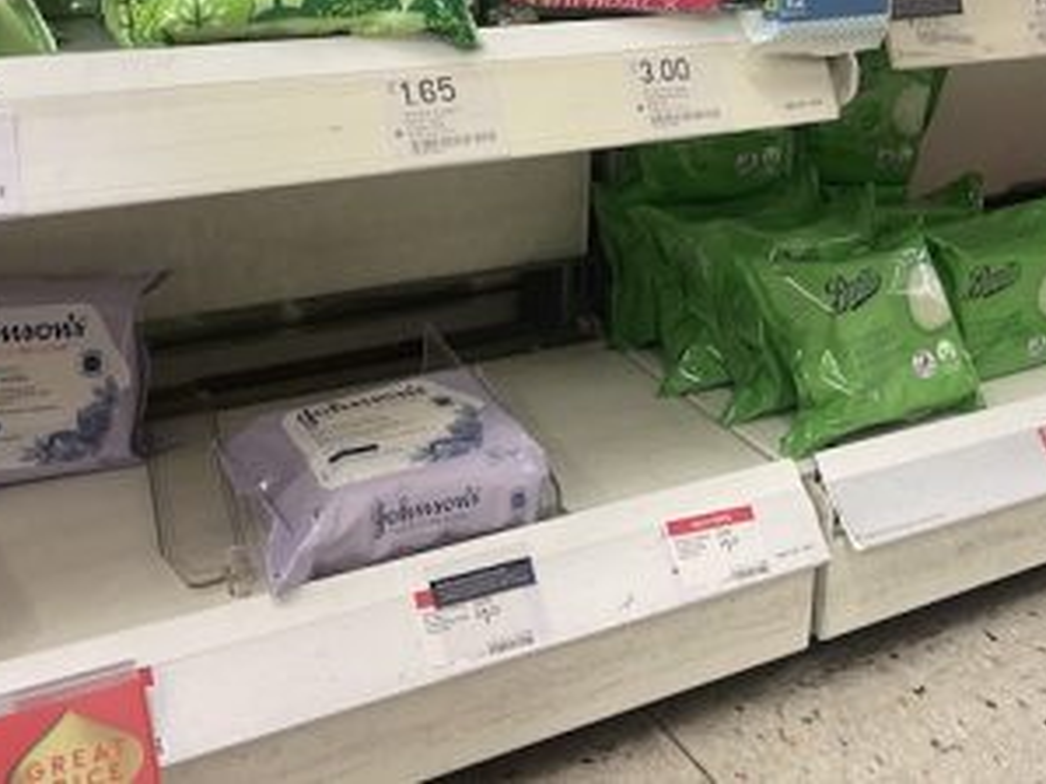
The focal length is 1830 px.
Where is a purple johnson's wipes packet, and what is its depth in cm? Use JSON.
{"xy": [383, 474], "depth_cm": 112.8}
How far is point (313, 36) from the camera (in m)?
1.027
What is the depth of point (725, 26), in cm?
112.6
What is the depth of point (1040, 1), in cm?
124.5
